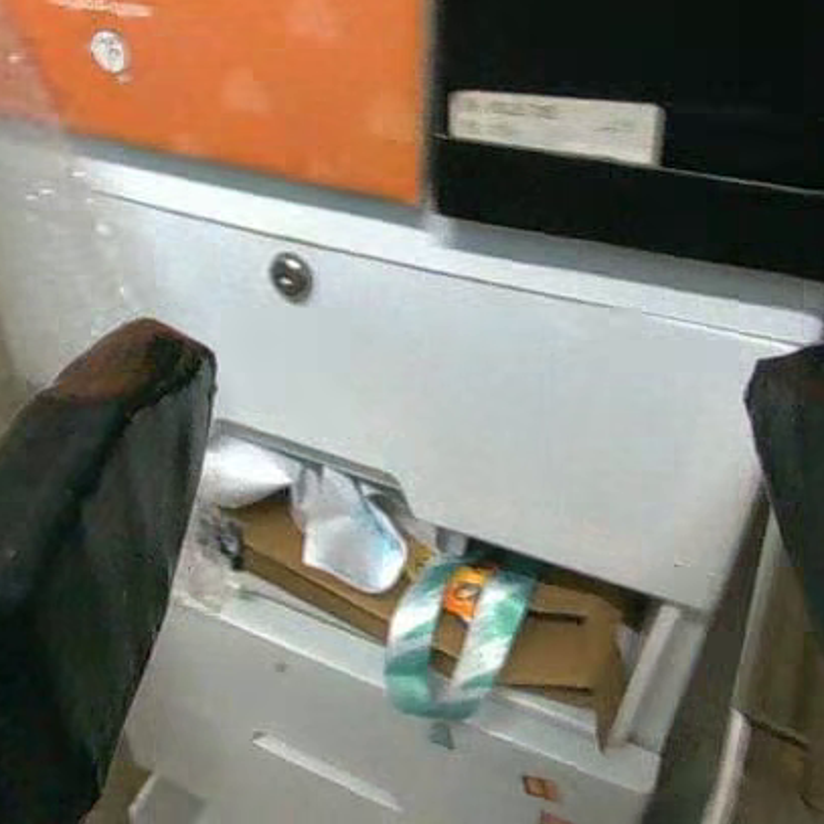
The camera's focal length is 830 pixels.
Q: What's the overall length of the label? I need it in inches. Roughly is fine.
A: Roughly 3 inches.
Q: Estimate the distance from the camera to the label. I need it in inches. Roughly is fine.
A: I'd say 11 inches.
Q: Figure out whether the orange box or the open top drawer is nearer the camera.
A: Should be the orange box.
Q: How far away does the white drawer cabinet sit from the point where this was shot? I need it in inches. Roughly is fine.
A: I'd say 13 inches.
